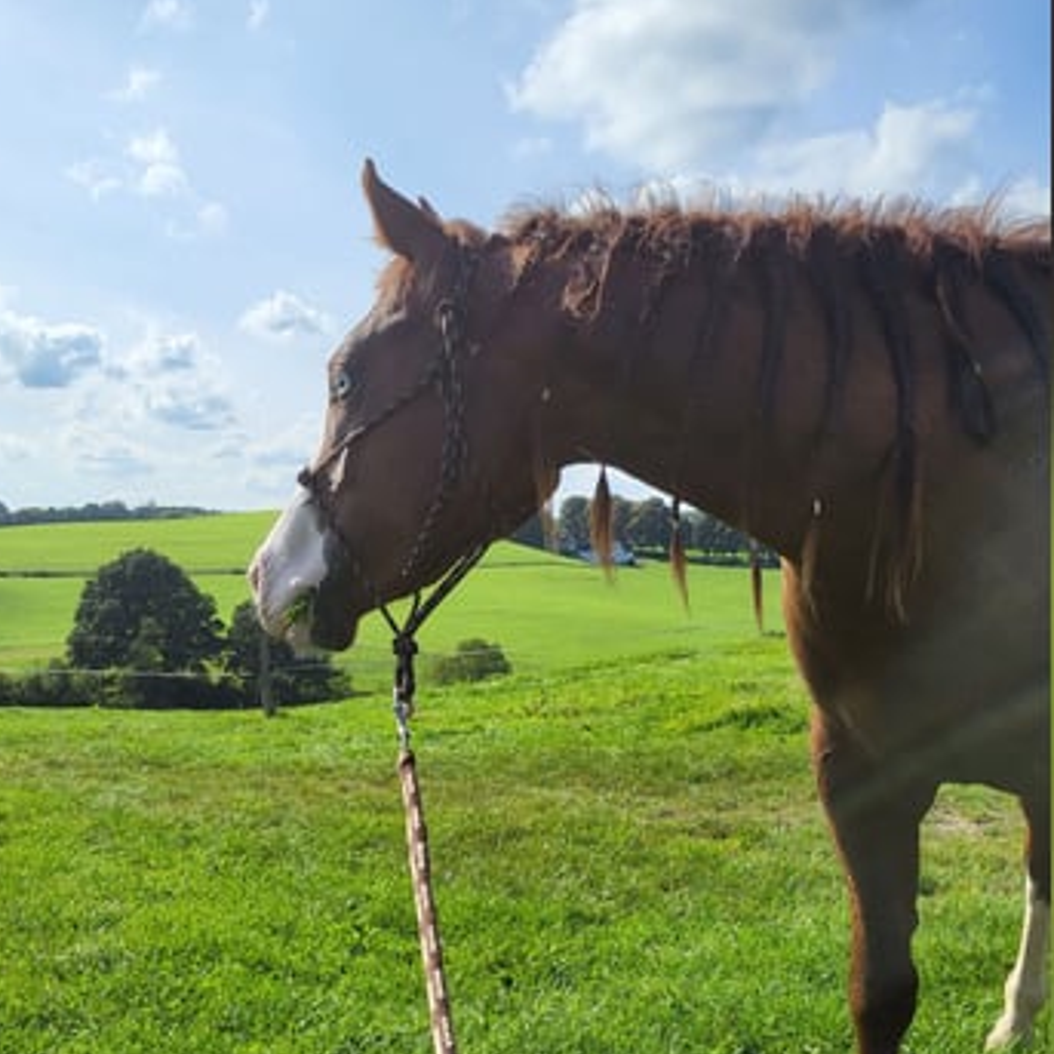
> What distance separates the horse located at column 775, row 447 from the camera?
1.79 m from the camera.
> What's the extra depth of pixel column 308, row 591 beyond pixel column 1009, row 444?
It's 0.33 m deeper.
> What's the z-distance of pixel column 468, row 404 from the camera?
Estimated at 1.89 m.
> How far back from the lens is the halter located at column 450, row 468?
Estimated at 1.90 m.
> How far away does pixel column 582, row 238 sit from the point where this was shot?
That's 1.87 m.
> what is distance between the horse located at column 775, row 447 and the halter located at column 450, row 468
Close to 0.45 m.
